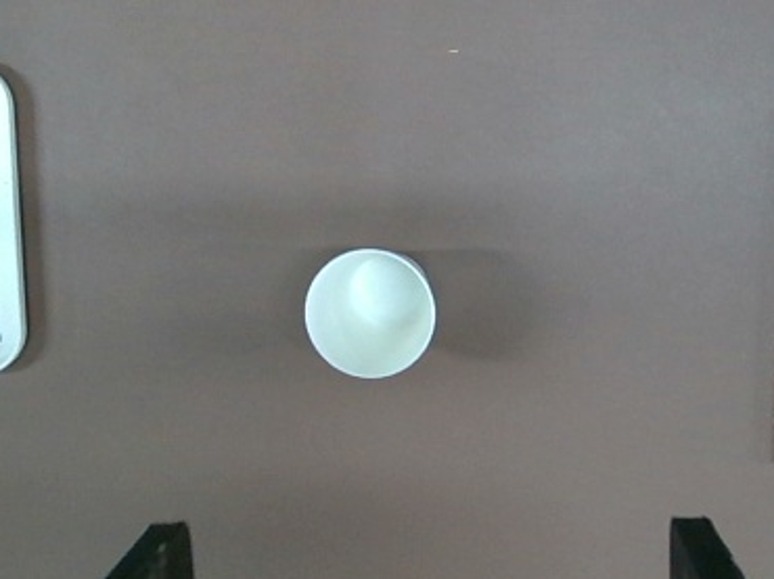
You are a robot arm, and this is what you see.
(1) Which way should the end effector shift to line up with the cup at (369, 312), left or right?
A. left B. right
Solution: A
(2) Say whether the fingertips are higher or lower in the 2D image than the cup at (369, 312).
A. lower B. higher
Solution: A
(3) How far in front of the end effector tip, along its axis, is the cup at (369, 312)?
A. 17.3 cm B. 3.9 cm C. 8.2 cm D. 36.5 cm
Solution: D
